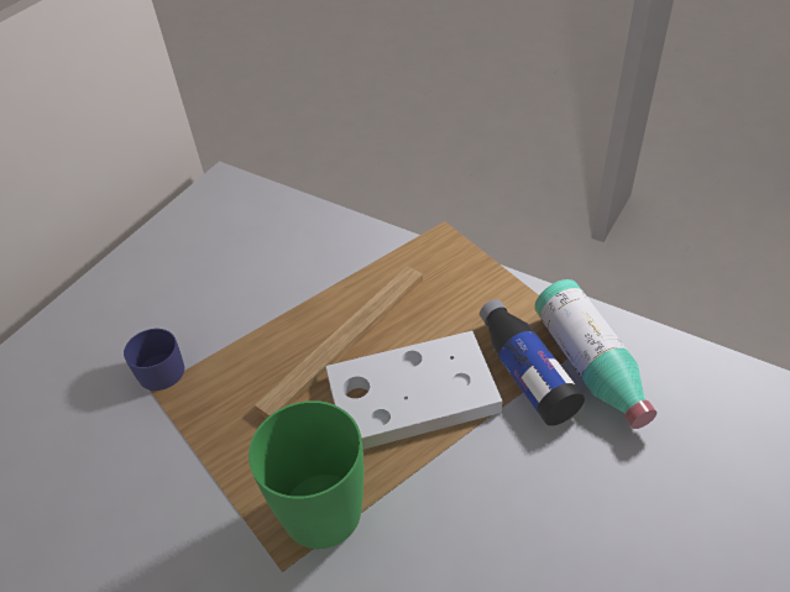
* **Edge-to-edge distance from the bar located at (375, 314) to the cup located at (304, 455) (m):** 0.081 m
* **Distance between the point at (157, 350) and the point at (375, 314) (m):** 0.247 m
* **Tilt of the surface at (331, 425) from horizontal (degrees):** 86 degrees
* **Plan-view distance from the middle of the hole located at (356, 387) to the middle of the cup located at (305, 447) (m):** 0.135 m
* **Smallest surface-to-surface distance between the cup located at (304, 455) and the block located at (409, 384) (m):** 0.027 m
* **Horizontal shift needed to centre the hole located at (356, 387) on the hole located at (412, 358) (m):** 0.070 m
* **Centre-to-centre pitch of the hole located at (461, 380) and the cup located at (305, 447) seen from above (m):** 0.196 m
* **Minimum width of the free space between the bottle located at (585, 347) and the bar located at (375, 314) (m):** 0.148 m
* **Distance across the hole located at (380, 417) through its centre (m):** 0.021 m
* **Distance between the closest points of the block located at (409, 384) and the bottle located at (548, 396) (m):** 0.014 m
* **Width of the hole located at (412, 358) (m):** 0.023 m
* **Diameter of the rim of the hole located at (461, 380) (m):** 0.020 m
